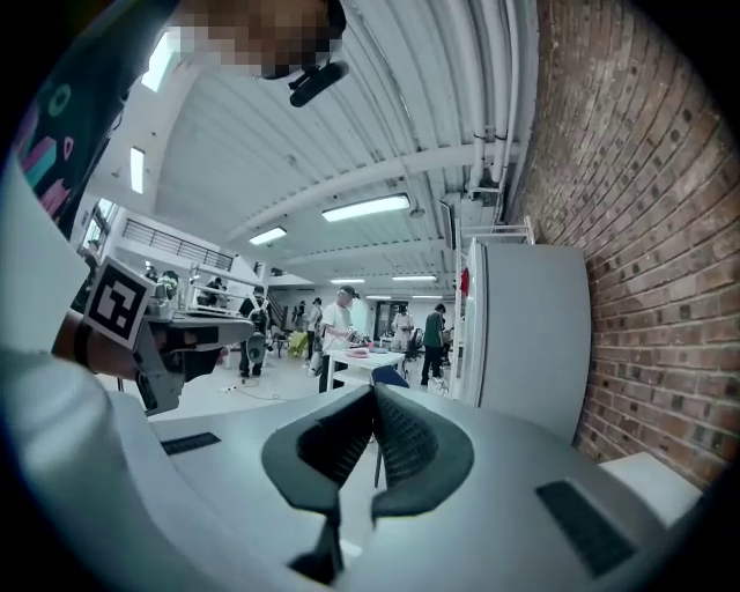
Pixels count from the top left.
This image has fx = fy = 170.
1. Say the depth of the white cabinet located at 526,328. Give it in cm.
58.8
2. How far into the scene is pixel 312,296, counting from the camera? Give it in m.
4.404
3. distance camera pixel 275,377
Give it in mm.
2618
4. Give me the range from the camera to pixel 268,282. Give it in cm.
434.4
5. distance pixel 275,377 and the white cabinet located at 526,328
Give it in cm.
335.4
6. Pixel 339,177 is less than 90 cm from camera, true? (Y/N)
N
